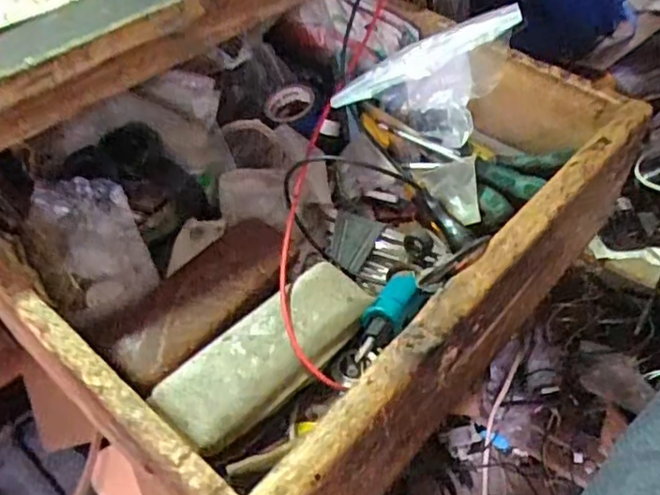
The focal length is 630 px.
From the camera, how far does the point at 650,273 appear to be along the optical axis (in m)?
0.709

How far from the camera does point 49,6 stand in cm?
38.8

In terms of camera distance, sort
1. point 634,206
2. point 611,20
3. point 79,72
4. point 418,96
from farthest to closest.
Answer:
point 611,20, point 634,206, point 418,96, point 79,72

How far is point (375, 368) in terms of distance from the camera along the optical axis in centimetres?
31.0

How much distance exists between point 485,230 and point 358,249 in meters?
0.101

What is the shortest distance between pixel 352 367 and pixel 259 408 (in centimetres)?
7.1

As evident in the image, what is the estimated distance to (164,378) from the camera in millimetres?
379

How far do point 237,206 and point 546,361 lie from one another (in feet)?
2.123

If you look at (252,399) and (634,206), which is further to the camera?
(634,206)

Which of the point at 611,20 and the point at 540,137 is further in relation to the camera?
the point at 611,20

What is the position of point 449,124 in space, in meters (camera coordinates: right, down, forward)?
(0.098, -0.101, 0.513)

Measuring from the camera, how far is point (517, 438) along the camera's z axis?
3.153 ft

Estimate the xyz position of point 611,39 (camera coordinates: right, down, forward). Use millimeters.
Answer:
(395, -291, 866)

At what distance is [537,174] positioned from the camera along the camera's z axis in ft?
1.608

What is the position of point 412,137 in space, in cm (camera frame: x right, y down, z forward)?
(7.0, -9.2, 52.7)

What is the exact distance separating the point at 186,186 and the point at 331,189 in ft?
0.378

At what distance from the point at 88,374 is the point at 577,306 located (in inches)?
29.98

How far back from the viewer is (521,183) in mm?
486

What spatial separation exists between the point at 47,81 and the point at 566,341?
0.797m

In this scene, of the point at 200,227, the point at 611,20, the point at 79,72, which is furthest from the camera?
the point at 611,20

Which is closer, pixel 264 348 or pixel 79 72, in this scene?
pixel 79 72

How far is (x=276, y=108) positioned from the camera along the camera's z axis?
559mm

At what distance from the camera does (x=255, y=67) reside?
20.63 inches
